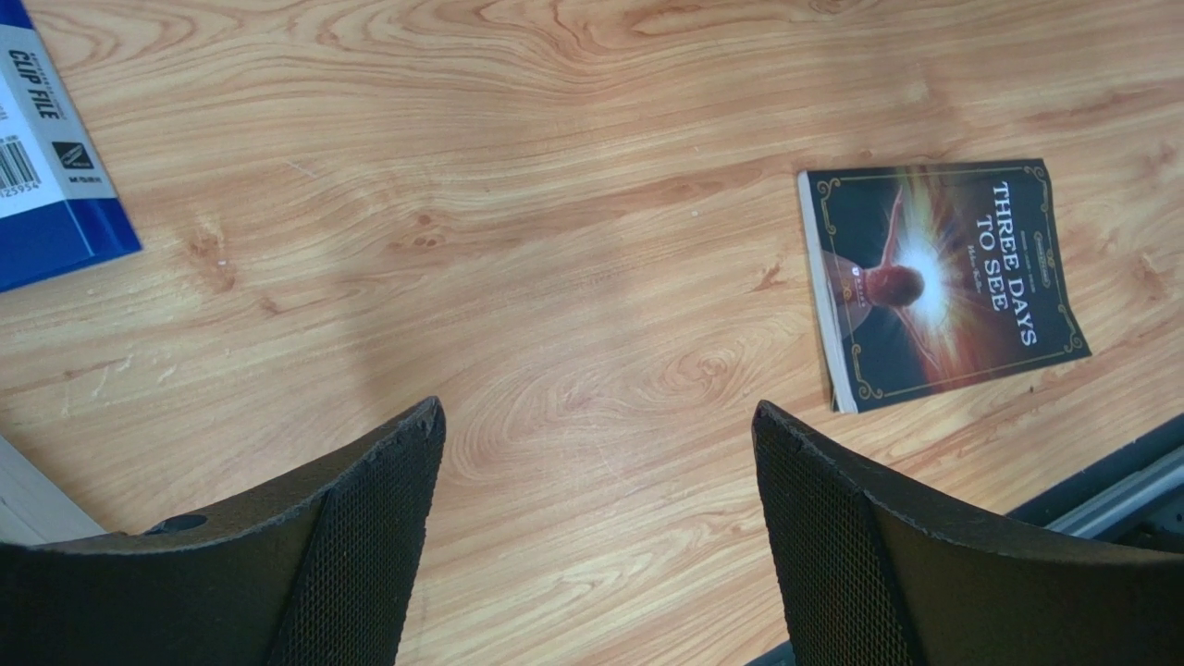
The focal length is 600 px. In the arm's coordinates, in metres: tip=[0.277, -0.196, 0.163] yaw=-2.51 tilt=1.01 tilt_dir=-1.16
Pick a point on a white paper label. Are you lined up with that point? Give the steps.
White paper label: at (51, 169)
Spot straight below the gripper: (495, 404)
Offset right in the image ≈ -0.175 m
Offset up in the image ≈ 0.087 m
Image right, in the arm's axes = (cos(yaw), sin(yaw)) = (cos(-2.51), sin(-2.51)) = (-0.807, -0.590)
Image up, in the arm's axes = (-sin(yaw), cos(yaw)) = (0.590, -0.807)
Move = offset right × image right + offset up × image up = -0.175 × (-0.807, -0.590) + 0.087 × (0.590, -0.807) = (0.193, 0.033) m
Goal = tip + move = (0.277, -0.196) + (0.193, 0.033) = (0.470, -0.163) m
Length of the move = √(0.193² + 0.033²) = 0.196 m
Lined up (within 0.02 m)? 0.196 ≥ 0.02, so no
